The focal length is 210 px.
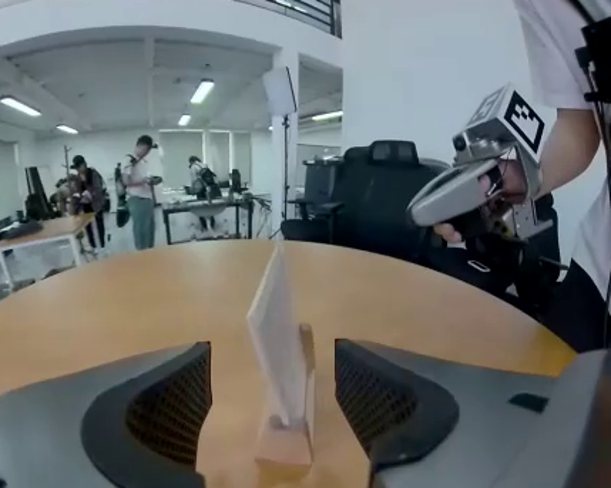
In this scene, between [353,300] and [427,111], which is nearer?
[353,300]

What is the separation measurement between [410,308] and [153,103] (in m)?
5.15

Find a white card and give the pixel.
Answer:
[278,335]

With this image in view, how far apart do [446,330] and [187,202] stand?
94.67 inches

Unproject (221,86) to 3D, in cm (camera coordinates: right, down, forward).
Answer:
(-138.7, -279.1, 308.6)

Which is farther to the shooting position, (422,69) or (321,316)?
(422,69)

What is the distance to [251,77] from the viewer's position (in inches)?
112.67

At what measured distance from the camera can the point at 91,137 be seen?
3.48 metres

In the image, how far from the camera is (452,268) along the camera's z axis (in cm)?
117.9

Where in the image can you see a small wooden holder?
[286, 440]

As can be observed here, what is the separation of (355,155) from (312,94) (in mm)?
3289

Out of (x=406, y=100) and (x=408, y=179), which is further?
(x=406, y=100)

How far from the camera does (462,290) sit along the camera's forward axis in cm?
37.3

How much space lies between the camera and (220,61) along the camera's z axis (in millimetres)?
2334

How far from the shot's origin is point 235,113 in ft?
14.50

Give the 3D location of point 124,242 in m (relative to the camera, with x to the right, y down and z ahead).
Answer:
(-3.032, -0.027, 2.898)

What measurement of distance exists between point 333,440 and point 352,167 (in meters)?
1.72

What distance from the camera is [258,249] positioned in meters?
0.49

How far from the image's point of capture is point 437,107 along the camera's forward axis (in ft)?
5.62
